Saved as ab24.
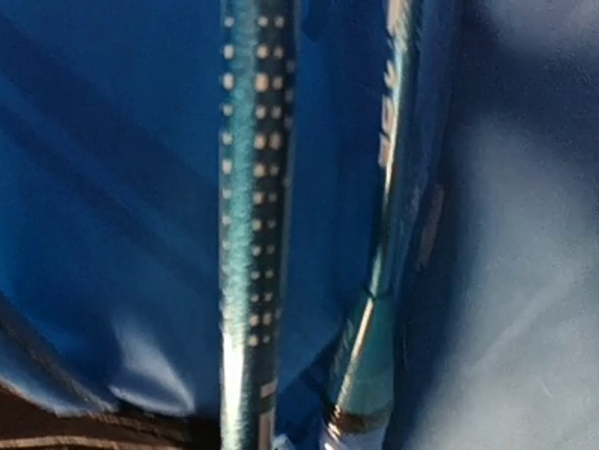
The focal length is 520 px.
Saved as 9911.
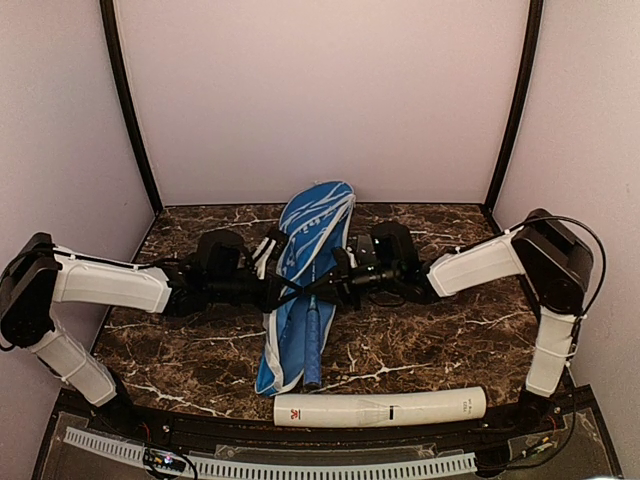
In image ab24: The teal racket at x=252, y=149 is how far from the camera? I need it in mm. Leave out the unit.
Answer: 52
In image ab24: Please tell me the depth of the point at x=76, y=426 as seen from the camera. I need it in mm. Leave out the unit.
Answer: 104
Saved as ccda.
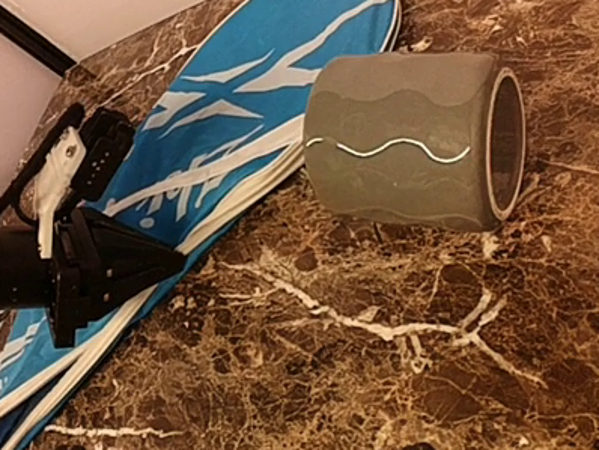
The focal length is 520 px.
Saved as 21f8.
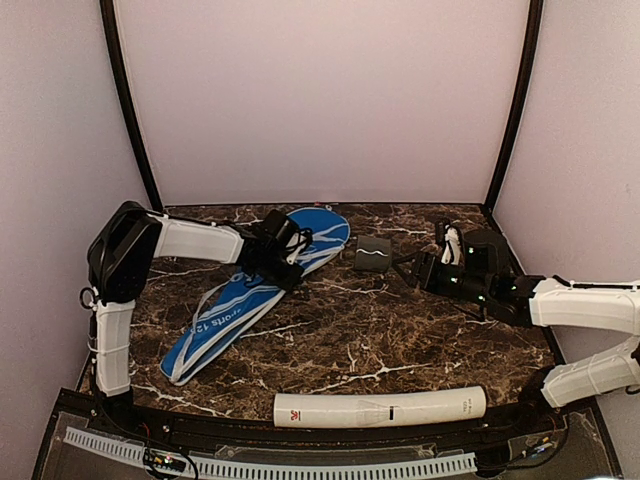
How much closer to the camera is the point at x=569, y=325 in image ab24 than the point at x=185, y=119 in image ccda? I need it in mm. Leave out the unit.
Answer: 354
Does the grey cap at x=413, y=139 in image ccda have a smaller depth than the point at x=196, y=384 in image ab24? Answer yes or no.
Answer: no
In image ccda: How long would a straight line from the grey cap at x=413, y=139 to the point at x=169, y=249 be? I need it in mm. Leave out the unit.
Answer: 201
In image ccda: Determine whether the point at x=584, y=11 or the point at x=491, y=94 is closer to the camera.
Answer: point at x=491, y=94
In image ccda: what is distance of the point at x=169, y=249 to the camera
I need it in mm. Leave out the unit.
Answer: 349
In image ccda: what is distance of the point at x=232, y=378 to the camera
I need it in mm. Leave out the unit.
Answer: 310
